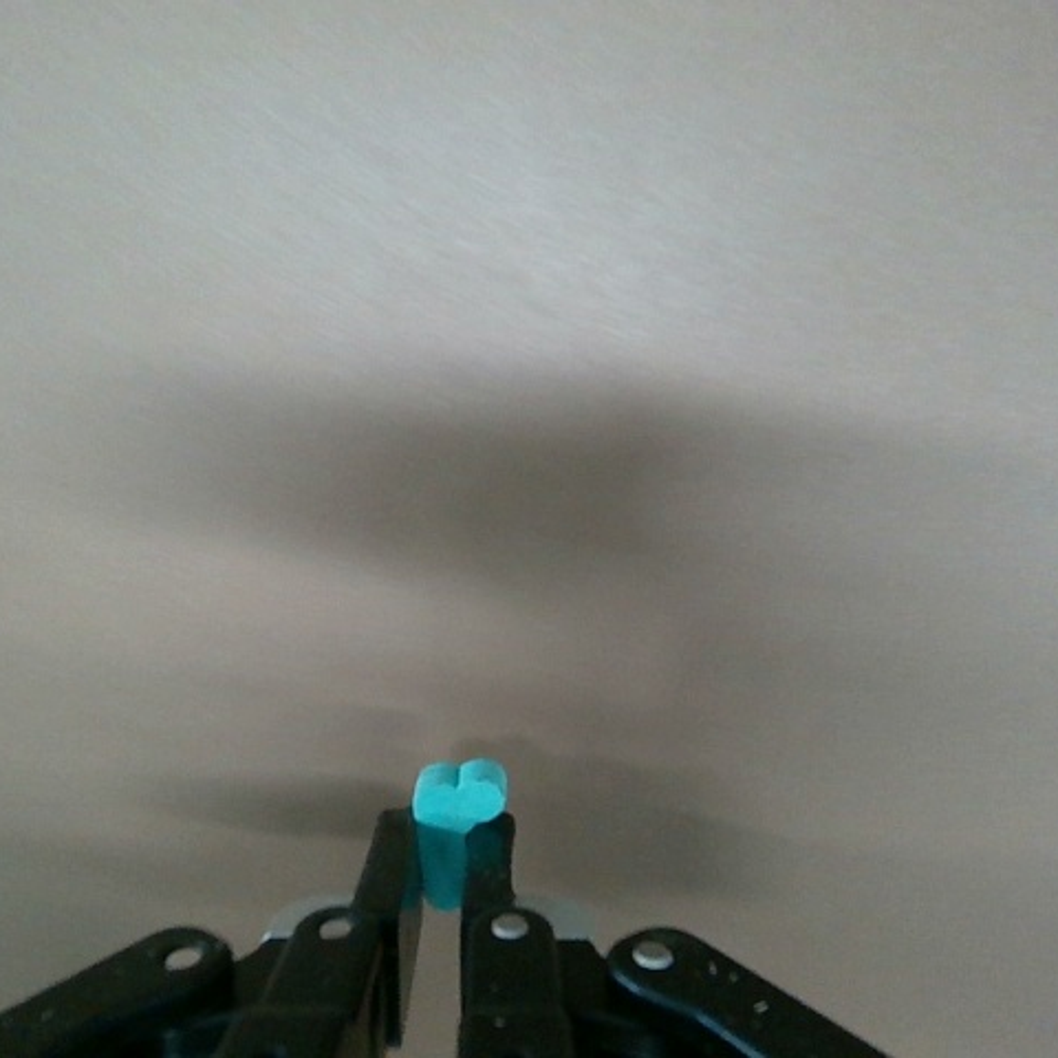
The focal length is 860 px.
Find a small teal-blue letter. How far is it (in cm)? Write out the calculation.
Position in the image: (459, 818)
Endpoints: (447, 909), (463, 762)
Size in pixels = sqrt((463 - 447)^2 + (909 - 762)^2) = 148 px
Actual size ≈ 2.6 cm
Depth = focal length * actual size / size in pixels = 860 * 2.6 / 148 = 15.1 cm
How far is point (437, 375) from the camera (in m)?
0.16
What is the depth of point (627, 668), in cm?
17.0
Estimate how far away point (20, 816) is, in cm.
18.1
